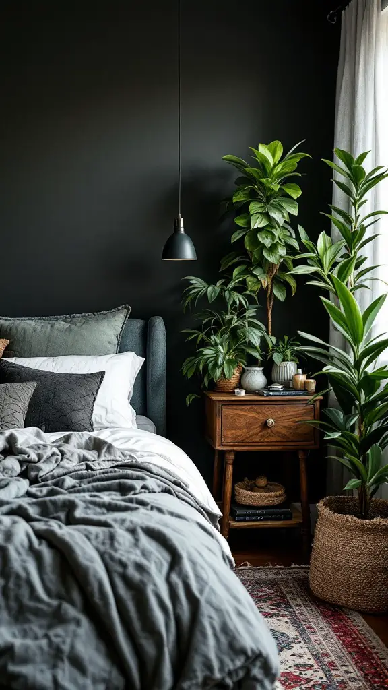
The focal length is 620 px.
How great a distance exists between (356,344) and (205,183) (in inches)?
59.1

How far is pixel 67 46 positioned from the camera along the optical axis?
3590mm

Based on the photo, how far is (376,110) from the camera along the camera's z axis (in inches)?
122

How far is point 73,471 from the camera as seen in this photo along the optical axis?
194 centimetres

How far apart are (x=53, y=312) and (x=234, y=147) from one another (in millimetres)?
1452

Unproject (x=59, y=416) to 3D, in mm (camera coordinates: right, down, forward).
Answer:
(-579, 309, 2688)

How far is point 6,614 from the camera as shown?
4.25ft

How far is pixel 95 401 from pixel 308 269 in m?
1.20

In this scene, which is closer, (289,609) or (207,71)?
(289,609)

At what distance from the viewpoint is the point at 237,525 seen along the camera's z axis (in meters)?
3.23

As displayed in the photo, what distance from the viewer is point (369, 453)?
269 cm

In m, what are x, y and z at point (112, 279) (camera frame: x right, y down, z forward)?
(-0.48, -0.38, 3.67)

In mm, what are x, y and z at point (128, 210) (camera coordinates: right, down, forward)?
(-385, -788, 3656)

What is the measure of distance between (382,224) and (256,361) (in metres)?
1.10

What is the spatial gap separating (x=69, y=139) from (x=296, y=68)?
4.60 feet

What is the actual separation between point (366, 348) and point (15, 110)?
240 cm

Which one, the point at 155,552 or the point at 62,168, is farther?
the point at 62,168

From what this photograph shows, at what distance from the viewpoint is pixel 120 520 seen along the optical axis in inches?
61.9

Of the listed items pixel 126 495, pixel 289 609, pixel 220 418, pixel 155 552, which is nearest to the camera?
pixel 155 552

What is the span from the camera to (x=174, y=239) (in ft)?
10.8

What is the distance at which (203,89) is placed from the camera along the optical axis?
3.67m

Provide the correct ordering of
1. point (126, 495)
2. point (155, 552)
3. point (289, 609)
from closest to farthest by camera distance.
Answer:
point (155, 552), point (126, 495), point (289, 609)
